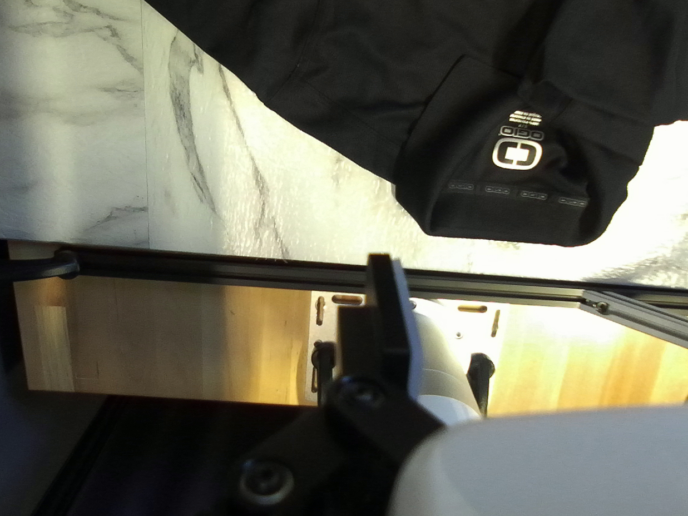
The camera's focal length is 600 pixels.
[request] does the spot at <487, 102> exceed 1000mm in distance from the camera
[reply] no
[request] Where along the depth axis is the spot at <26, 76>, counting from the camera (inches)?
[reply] approx. 19.3in
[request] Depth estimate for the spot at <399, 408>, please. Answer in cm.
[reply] approx. 9.7cm
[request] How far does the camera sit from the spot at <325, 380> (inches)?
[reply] approx. 22.6in
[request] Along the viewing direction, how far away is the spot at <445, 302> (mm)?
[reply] approx. 571mm
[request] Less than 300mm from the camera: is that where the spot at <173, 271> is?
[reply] no
